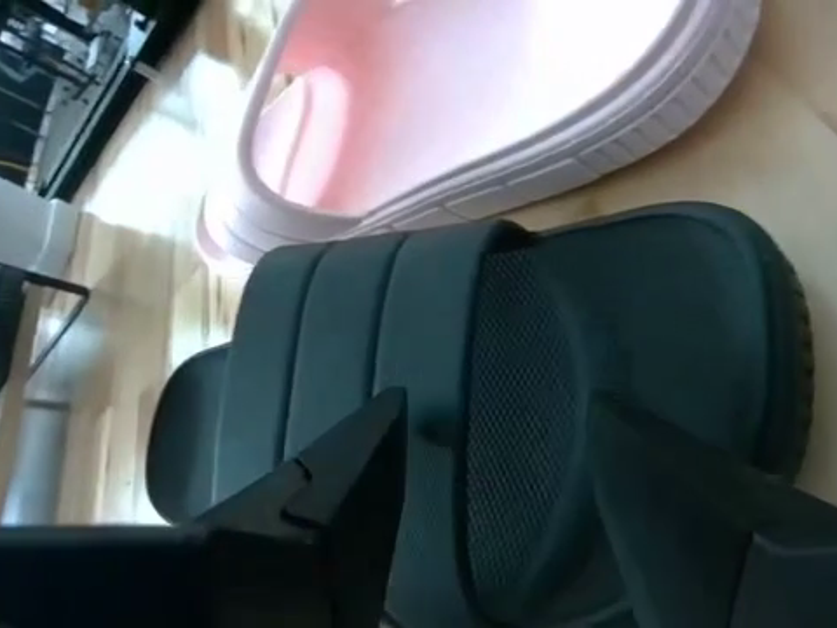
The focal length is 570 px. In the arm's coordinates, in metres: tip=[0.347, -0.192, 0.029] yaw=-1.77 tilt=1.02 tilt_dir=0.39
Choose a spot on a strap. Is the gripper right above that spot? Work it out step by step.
Strap: at (422, 332)
Going straight down, the gripper lands at: (508, 417)
Error right in the image ≈ -0.013 m
Error up in the image ≈ 0.018 m
Image right, in the arm's axes = (cos(yaw), sin(yaw)) = (cos(-1.77), sin(-1.77)) = (-0.198, -0.980)
Image up, in the arm's axes = (-sin(yaw), cos(yaw)) = (0.980, -0.198)
Move = error right × image right + error up × image up = -0.013 × (-0.198, -0.980) + 0.018 × (0.980, -0.198) = (0.020, 0.009) m
Target = tip + move = (0.347, -0.192) + (0.020, 0.009) = (0.367, -0.183) m
Distance to move = √(0.020² + 0.009²) = 0.022 m
Lined up (within 0.02 m)? 0.022 ≥ 0.02, so no
